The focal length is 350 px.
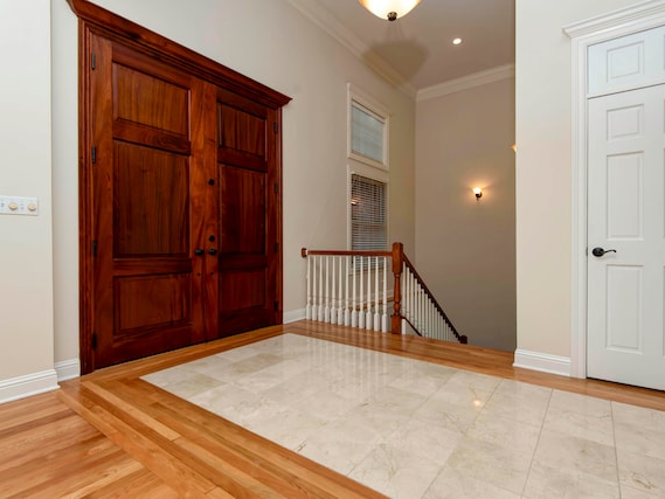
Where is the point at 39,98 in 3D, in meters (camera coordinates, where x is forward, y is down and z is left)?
(2.42, -1.02, 1.97)

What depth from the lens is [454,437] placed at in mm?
1765

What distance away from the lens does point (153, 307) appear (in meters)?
3.11

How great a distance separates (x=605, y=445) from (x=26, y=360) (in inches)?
136

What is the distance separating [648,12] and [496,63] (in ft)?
13.3

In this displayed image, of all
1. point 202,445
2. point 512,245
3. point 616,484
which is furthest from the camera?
point 512,245

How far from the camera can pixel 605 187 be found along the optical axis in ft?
8.10

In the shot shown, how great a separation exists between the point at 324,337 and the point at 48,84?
9.94 feet

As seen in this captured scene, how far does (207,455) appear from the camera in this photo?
169 centimetres

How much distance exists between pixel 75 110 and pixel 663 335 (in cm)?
449

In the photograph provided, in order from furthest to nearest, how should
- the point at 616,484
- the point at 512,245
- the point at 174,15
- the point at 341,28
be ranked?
the point at 512,245, the point at 341,28, the point at 174,15, the point at 616,484

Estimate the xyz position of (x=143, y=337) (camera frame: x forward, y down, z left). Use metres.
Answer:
(3.04, 0.75, 1.61)

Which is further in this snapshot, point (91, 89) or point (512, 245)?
point (512, 245)

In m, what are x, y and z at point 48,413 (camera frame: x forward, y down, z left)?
(2.14, 0.97, 1.68)

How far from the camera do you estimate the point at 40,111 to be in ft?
7.97

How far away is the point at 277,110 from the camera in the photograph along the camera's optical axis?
420cm

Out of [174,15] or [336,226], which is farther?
[336,226]

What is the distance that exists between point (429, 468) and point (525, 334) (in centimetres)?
170

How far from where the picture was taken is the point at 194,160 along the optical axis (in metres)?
3.37

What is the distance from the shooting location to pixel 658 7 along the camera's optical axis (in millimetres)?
2244

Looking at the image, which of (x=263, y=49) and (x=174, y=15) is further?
(x=263, y=49)

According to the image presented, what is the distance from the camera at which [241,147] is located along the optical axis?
3.82m

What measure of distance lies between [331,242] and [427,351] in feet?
7.49
